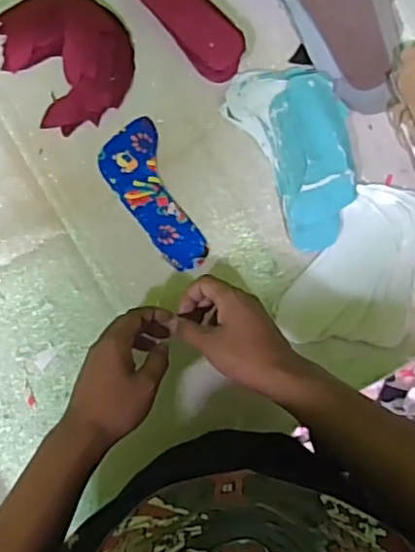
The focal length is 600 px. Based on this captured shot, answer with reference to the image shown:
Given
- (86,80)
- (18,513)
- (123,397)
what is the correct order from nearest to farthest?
1. (18,513)
2. (123,397)
3. (86,80)

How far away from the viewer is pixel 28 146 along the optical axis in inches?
26.66

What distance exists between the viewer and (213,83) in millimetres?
695

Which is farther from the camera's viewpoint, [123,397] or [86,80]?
[86,80]

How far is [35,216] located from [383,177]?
0.402m

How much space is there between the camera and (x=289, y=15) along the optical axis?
691 mm

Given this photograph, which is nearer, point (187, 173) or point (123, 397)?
point (123, 397)

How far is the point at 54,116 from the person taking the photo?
678mm

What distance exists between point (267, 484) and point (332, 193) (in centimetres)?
35.2

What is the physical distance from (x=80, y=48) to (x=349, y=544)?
55.4 centimetres

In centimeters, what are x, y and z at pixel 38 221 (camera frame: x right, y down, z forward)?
(-19.7, -6.4, 67.5)

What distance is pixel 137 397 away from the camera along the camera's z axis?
0.532 metres

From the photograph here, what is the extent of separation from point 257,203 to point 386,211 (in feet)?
0.460

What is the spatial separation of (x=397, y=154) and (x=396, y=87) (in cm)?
7.4

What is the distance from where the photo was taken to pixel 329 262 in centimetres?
69.0

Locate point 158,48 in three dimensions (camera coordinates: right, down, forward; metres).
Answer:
(-0.057, -0.262, 0.683)

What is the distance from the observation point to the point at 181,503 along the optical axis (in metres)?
0.416

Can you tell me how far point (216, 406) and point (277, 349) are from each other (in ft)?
0.541

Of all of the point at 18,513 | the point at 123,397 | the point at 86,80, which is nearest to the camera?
the point at 18,513

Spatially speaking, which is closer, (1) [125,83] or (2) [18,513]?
(2) [18,513]

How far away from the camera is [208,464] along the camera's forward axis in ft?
1.851

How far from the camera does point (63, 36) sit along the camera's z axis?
0.667 m

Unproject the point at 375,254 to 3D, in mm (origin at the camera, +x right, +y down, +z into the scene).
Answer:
(181, -24, 689)
